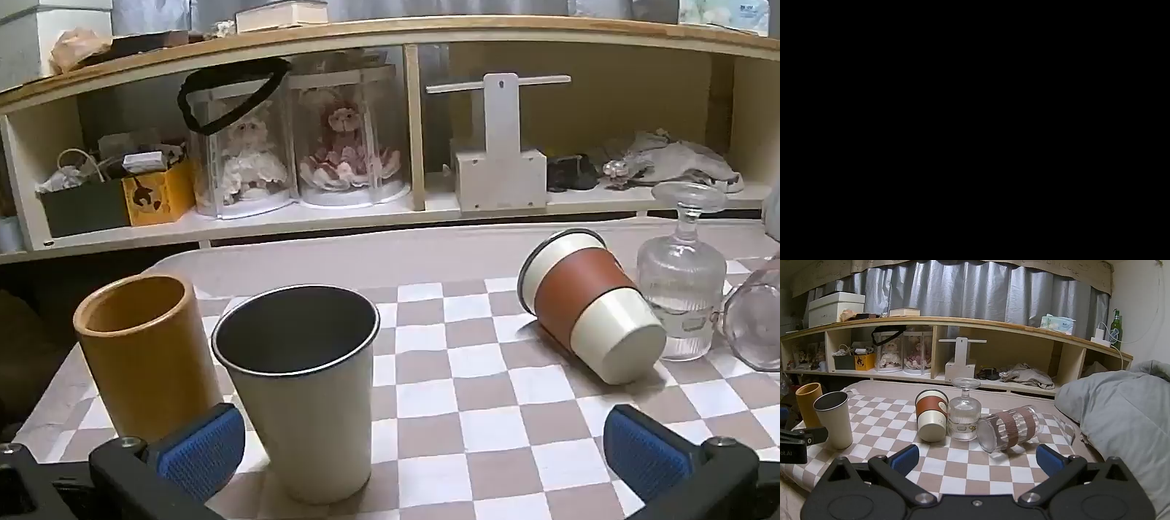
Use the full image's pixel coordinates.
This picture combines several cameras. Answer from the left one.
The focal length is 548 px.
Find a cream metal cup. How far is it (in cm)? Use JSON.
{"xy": [302, 391], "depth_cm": 23.6}
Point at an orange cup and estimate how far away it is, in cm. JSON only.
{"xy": [145, 355], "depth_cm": 23.9}
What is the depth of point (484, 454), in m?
0.316
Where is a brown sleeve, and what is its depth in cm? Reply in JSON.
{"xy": [578, 291], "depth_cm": 37.1}
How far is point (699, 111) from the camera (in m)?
1.006
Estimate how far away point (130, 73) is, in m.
0.687
